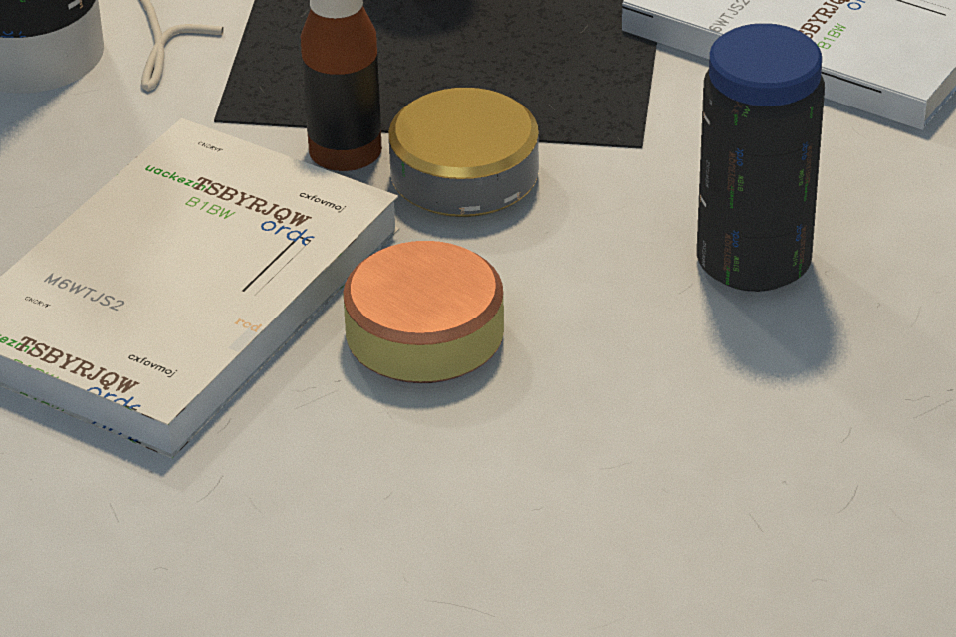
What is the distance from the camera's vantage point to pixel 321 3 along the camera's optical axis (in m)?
1.546

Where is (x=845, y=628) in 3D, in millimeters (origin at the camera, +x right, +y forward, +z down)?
(175, 1329, 148)

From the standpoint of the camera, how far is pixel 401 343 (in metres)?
1.449

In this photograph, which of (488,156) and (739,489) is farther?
(488,156)

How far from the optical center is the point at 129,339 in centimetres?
146.4

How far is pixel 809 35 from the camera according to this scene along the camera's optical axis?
5.481 ft

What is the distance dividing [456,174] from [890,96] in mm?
269

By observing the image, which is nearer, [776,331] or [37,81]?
[776,331]

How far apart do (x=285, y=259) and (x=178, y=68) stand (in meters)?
0.231

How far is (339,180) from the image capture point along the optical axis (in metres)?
1.567

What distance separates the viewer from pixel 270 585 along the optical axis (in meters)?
1.358

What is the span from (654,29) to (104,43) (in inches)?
13.33

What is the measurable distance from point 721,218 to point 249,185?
269 millimetres

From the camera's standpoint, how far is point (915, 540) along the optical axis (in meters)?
1.374

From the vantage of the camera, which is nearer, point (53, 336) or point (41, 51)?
point (53, 336)

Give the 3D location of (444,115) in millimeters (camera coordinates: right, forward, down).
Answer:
(-19, 1590, -116)

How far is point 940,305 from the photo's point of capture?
4.959ft
